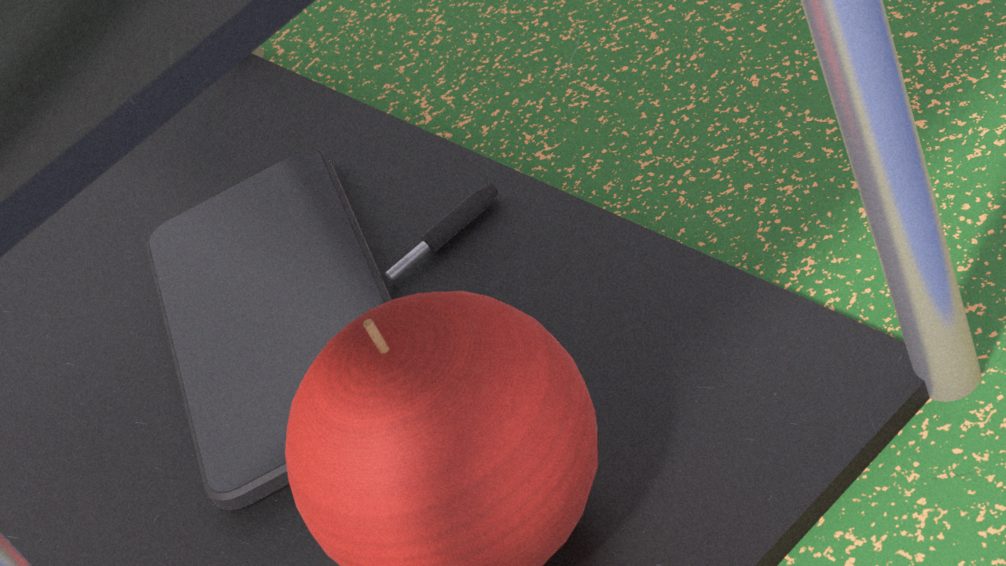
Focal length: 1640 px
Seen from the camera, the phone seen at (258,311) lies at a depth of 552 mm.
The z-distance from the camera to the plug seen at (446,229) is 551 mm.
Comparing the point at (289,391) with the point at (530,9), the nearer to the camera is the point at (289,391).
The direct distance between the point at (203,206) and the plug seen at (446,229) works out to 111 mm.
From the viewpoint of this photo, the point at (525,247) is 538 mm away.
